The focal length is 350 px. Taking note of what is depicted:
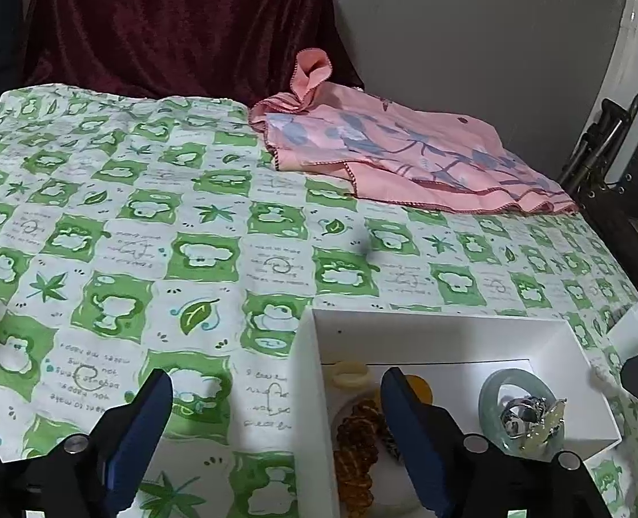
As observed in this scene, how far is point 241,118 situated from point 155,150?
12.7cm

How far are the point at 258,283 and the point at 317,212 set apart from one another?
0.098m

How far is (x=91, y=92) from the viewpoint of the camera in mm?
375

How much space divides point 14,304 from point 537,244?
49.2cm

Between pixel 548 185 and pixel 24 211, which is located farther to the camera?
pixel 548 185

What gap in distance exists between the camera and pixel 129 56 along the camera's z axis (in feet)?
1.249

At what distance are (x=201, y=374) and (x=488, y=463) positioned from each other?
0.131 metres

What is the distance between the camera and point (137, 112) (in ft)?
1.179

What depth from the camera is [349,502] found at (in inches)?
4.40

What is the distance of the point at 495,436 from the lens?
0.521 ft

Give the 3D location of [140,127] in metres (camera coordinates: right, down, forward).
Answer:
(-0.191, -0.148, 0.330)

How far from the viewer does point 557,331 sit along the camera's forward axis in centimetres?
19.6

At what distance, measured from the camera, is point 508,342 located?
192 mm

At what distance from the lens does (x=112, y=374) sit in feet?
0.454

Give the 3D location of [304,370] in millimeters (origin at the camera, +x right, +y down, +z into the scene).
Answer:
(-5, 45, 137)

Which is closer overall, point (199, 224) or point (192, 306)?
point (192, 306)

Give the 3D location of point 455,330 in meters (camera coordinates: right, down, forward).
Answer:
(0.073, 0.036, 0.174)

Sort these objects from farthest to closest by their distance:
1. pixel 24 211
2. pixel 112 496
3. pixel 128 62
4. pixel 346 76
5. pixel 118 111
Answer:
pixel 346 76 > pixel 128 62 > pixel 118 111 > pixel 24 211 > pixel 112 496

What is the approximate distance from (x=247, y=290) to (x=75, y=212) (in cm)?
14.8

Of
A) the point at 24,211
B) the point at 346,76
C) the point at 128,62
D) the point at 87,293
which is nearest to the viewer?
the point at 87,293

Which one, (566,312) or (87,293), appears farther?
(566,312)

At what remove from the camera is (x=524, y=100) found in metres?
0.670

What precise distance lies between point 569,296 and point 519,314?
4.51 inches
